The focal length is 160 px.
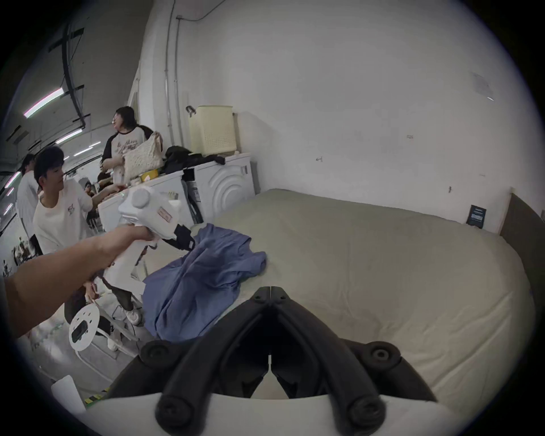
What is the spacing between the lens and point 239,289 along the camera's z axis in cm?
46.8

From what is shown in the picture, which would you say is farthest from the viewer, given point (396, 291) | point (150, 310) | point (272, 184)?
point (272, 184)

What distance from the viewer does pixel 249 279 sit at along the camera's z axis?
19.76 inches

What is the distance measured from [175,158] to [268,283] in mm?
1026

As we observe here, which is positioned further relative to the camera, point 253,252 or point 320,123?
point 320,123

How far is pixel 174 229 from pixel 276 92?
52.18 inches

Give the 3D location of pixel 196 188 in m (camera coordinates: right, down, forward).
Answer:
(-0.525, -0.204, 1.013)

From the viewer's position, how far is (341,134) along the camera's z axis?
3.100ft

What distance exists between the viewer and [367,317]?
0.318 m

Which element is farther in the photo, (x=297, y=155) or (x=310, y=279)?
(x=297, y=155)

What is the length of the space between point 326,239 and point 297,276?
0.239 m

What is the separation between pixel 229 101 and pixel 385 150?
152.3 cm

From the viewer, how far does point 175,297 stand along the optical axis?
431 mm

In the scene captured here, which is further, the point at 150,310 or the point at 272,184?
the point at 272,184

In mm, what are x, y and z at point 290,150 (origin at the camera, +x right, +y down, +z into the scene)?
(146, -551, 1238)

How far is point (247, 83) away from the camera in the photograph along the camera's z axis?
1151 millimetres

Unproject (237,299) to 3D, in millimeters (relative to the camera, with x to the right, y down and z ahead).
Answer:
(-104, 242, 434)

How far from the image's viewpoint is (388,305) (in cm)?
32.9

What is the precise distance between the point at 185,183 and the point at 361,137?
1219mm

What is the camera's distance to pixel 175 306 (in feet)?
1.324

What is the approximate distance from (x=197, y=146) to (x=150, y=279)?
114.8cm

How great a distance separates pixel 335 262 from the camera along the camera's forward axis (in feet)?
1.717

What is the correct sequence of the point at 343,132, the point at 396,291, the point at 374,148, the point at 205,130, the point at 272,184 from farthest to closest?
the point at 272,184 > the point at 205,130 > the point at 343,132 > the point at 374,148 > the point at 396,291
